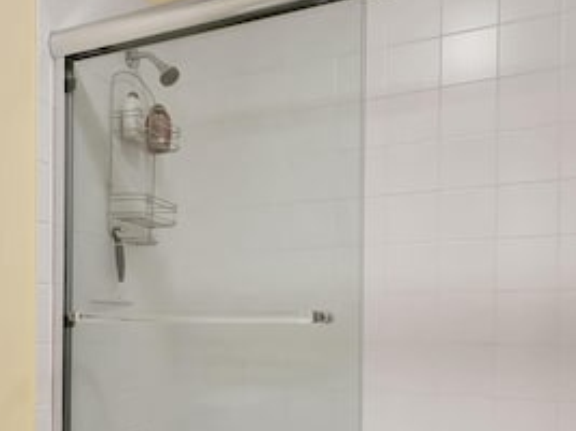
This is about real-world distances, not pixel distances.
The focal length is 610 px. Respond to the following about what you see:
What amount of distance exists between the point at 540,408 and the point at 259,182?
1.08 meters

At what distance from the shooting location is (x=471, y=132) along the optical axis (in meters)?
2.02

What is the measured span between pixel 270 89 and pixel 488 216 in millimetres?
848

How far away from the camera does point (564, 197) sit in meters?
1.91

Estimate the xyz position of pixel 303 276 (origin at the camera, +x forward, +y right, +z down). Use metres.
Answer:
(1.40, 0.03, 0.15)

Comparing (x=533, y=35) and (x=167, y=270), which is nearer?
(x=167, y=270)

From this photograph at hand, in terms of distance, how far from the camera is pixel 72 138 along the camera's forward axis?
1.57 m

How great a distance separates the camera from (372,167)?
2.11 meters

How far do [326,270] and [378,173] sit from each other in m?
0.78

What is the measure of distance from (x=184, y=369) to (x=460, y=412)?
907 mm

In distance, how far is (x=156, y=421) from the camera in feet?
4.94

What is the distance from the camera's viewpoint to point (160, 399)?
59.4 inches

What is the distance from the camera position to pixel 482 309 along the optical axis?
1.94m

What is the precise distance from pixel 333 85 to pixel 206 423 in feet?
2.82

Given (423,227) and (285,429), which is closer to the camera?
(285,429)

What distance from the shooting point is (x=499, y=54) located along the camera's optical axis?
79.9 inches

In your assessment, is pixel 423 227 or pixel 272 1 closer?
pixel 272 1

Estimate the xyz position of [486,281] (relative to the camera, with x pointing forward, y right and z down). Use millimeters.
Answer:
(1943, 580, 212)

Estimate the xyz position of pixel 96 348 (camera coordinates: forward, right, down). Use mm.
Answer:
(1502, -502, 345)

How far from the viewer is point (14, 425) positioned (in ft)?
4.22

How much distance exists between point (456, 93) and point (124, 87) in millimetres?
1022
